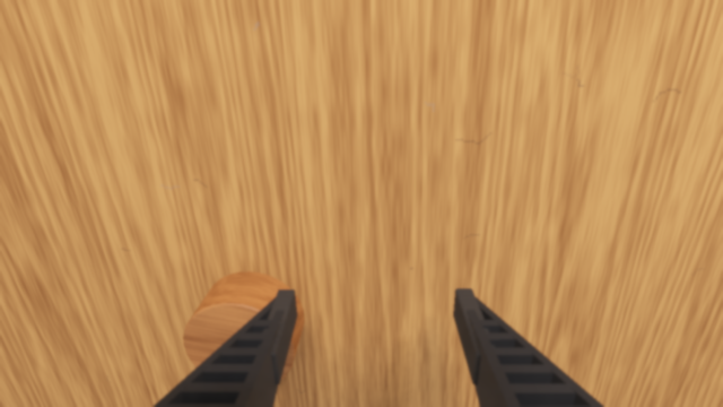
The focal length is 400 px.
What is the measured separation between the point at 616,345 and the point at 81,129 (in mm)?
255

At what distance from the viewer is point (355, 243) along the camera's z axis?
0.18 m

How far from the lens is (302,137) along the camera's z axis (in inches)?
6.22

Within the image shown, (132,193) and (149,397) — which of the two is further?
(149,397)

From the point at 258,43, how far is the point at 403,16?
0.174 feet

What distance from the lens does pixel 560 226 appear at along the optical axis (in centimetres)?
16.7

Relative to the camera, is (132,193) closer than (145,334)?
Yes

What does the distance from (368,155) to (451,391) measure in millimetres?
134

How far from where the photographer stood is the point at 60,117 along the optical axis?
161 mm

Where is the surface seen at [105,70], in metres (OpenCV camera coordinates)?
(-0.097, -0.050, 0.152)

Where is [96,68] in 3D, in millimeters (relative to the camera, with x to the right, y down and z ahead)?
(-101, -51, 152)

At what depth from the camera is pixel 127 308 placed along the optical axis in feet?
0.65

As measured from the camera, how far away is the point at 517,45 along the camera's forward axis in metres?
0.14

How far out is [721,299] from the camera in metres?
0.18

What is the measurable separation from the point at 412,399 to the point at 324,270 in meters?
0.09

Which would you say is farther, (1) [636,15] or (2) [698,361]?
(2) [698,361]

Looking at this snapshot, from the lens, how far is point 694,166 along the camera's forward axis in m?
0.15
